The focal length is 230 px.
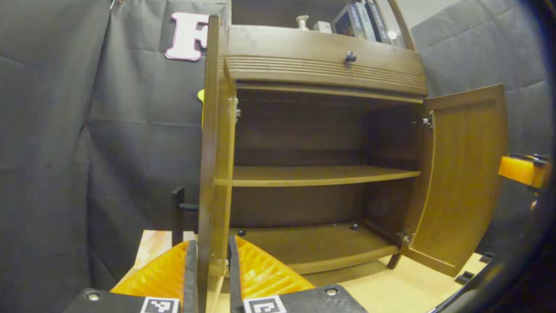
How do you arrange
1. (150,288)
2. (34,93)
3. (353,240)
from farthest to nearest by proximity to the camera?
1. (353,240)
2. (34,93)
3. (150,288)

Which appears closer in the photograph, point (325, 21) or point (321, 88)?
point (321, 88)

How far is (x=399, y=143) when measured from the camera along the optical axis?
2.502 ft

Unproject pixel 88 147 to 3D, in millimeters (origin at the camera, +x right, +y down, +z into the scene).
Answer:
(-819, -22, 758)

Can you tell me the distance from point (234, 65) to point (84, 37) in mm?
855

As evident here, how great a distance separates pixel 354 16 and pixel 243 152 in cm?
77.4

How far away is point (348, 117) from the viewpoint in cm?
96.2

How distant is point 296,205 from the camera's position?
3.183 feet

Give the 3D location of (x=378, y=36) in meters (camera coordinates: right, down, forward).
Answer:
(0.436, -0.491, 0.731)

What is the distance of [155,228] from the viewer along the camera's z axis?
95.0 cm

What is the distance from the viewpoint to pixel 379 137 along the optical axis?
89.4cm

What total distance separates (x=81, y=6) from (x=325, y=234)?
162.5cm

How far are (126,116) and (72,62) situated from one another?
1.278 ft

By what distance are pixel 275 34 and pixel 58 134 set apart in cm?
84.9

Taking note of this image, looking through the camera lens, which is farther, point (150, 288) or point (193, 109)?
point (193, 109)

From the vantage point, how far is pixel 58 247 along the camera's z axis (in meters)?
0.507

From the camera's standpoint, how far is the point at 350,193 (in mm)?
1028

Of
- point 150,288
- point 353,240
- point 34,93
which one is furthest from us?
point 353,240

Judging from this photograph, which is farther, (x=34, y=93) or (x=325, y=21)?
(x=325, y=21)

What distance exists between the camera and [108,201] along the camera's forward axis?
2.696 feet

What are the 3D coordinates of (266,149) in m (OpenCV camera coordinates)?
(-0.043, -0.032, 0.909)

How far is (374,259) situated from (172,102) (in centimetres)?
113.5

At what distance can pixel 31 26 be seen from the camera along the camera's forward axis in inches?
12.33
